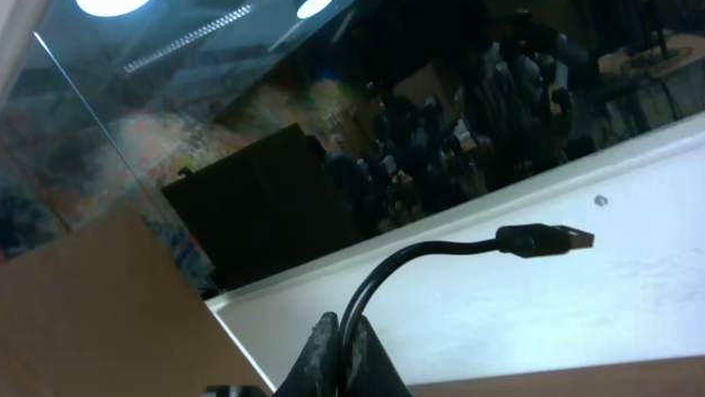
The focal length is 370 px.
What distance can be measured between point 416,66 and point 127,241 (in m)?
2.22

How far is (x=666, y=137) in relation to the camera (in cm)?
54.4

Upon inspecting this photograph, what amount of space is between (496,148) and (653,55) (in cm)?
96.0

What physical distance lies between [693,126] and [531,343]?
47.4 cm

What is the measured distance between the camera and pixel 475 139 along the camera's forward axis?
8.405 ft

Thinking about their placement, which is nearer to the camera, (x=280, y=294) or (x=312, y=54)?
(x=280, y=294)

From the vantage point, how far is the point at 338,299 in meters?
0.90

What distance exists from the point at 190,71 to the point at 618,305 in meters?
2.90

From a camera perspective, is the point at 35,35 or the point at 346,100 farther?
the point at 346,100

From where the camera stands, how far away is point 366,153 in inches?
112.12

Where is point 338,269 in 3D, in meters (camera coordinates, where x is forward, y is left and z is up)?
(0.862, 0.033, -0.167)

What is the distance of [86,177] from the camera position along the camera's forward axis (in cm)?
234.7

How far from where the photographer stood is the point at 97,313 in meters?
0.89

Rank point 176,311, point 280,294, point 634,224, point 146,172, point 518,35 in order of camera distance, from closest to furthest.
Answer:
1. point 634,224
2. point 280,294
3. point 176,311
4. point 518,35
5. point 146,172

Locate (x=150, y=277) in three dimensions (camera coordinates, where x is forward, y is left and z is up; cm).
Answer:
(101.8, 56.6, -22.2)

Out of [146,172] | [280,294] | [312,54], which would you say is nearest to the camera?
[280,294]

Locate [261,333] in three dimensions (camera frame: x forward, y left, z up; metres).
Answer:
(1.081, 0.269, -0.398)

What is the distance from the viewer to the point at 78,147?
7.764 feet

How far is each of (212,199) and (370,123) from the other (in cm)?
182.2

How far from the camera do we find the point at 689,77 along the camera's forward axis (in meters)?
1.98

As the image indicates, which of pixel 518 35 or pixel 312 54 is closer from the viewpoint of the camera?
pixel 518 35

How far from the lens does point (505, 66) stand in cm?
238.7

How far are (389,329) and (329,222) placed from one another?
17.11 inches
